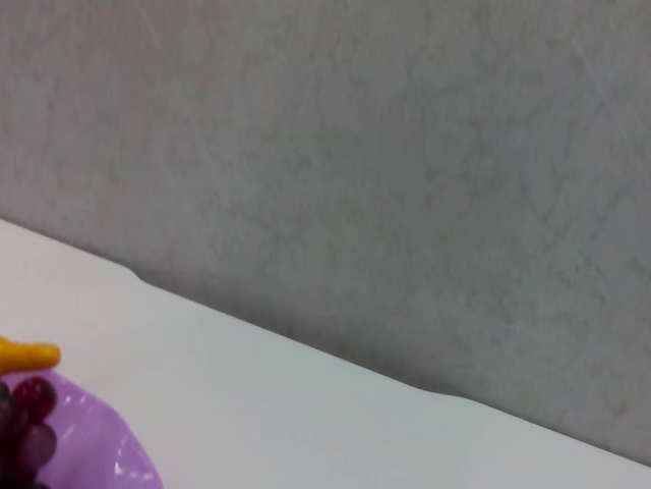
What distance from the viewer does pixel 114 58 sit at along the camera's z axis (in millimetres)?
700

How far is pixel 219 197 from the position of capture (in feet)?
2.198

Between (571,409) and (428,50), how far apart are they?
34.8 centimetres

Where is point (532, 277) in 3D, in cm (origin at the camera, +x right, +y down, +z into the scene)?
(17.9, 2.8, 55.4)

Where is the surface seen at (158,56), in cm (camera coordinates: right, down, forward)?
(-19.0, -20.6, 67.7)

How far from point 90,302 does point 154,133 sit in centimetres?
20.6

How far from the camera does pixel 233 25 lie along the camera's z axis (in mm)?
635

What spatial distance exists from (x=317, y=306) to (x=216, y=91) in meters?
0.251

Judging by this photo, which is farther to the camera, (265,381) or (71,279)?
(71,279)

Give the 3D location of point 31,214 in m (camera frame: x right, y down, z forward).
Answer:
(-0.382, -0.040, 0.788)

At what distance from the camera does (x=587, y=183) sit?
528 mm

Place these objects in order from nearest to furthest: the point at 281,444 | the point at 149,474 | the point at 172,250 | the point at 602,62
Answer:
the point at 149,474
the point at 281,444
the point at 602,62
the point at 172,250

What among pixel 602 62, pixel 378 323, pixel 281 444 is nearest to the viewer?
pixel 281 444

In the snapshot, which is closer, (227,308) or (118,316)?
(118,316)

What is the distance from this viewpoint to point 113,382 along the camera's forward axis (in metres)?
0.452

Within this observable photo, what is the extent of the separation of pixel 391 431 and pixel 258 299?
242 millimetres

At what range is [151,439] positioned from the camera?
0.392m

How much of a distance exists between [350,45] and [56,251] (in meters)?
0.418

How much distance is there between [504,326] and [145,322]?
1.093ft

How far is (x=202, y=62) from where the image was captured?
0.655m

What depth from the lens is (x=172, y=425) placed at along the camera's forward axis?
0.415m

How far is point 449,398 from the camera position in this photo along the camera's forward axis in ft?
1.887

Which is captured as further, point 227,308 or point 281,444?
point 227,308
